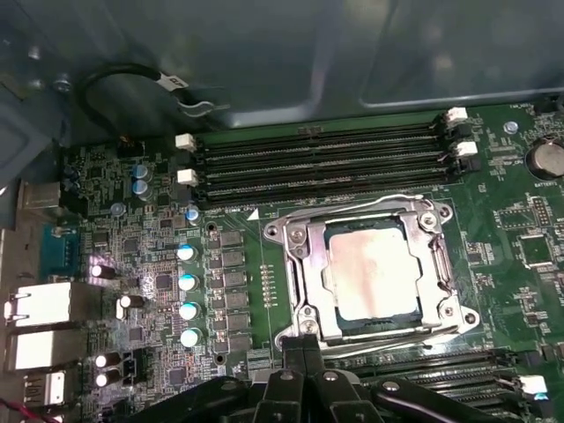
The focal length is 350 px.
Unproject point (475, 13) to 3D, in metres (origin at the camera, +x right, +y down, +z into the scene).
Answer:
(0.080, -0.082, 0.141)

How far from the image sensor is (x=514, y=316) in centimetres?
17.6

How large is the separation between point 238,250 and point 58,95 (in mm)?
108

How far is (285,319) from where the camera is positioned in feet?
0.571

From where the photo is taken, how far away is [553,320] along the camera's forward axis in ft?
0.577

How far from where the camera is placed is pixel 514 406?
156 millimetres

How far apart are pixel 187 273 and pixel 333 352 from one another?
0.083m

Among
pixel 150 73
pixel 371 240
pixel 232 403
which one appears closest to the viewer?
pixel 232 403

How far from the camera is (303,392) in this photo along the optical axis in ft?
0.337

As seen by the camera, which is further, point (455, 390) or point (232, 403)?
point (455, 390)

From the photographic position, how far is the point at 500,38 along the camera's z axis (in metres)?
0.157

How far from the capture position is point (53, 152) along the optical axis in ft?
0.623

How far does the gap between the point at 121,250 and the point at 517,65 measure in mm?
227

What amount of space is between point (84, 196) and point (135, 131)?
0.045 meters

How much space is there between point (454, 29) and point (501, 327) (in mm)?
144

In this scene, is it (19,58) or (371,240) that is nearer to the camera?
(19,58)

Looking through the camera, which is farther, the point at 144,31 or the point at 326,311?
the point at 326,311

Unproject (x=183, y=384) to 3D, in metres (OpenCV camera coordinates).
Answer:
(-0.046, 0.081, 0.167)

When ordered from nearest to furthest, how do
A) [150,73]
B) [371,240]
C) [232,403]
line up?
[232,403]
[150,73]
[371,240]

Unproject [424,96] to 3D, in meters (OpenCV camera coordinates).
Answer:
(0.081, -0.067, 0.196)

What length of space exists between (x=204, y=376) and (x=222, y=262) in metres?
0.055

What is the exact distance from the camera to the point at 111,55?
0.466ft

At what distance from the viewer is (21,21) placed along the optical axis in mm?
120
